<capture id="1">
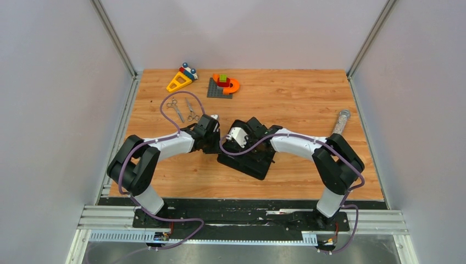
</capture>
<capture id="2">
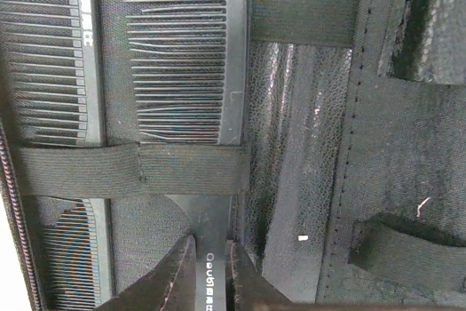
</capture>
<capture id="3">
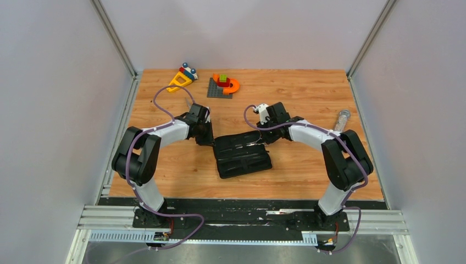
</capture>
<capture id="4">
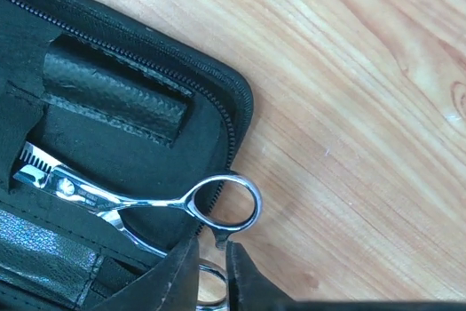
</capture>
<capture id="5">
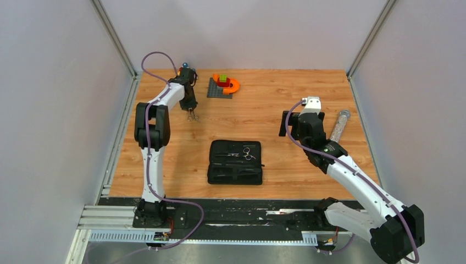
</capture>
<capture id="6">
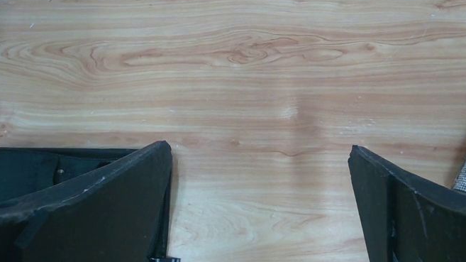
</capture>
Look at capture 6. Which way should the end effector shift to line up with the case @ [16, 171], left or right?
left
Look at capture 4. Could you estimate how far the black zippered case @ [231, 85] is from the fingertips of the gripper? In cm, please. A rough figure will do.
6 centimetres
